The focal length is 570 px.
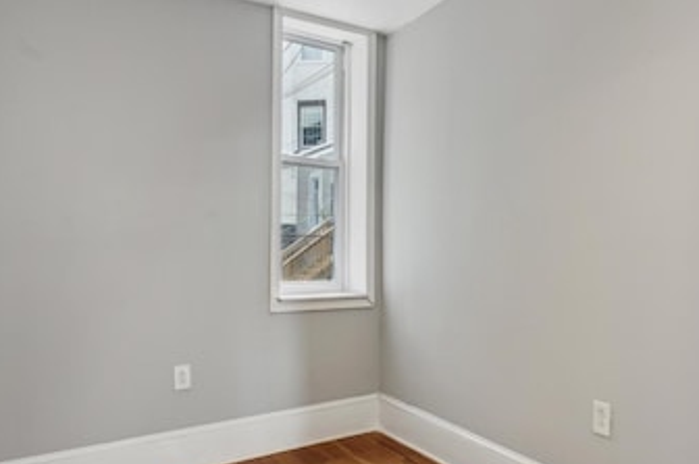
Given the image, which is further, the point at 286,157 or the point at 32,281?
the point at 286,157

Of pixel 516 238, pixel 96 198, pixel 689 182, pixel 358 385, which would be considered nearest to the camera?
pixel 689 182

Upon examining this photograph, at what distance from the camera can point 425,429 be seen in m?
3.05

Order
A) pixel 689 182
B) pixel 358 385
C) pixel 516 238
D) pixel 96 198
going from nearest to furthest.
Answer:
pixel 689 182
pixel 516 238
pixel 96 198
pixel 358 385

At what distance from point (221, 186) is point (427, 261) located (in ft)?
3.75

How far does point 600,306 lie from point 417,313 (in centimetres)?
130

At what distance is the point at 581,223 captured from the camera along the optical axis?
2.10 metres

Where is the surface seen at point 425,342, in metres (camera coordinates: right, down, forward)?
(0.43, 0.60, 3.11)

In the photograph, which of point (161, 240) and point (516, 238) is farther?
point (161, 240)

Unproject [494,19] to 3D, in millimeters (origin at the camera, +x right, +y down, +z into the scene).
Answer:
(684, -994, 2598)

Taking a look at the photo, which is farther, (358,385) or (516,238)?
(358,385)

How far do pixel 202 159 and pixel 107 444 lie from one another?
141 cm

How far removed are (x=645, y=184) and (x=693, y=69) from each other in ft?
1.30

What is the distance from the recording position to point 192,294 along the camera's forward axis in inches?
121

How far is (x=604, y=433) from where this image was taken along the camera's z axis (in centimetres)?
199

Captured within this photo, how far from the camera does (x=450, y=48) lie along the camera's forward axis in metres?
2.93

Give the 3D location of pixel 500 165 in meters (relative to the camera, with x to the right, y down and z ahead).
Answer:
(0.70, -0.31, 2.54)

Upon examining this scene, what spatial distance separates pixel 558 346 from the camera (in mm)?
2212

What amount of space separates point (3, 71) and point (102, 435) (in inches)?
65.2

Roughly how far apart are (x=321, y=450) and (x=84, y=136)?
196cm

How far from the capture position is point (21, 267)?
2.78m

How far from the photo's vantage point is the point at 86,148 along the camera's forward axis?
2.89 m

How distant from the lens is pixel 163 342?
3020 mm
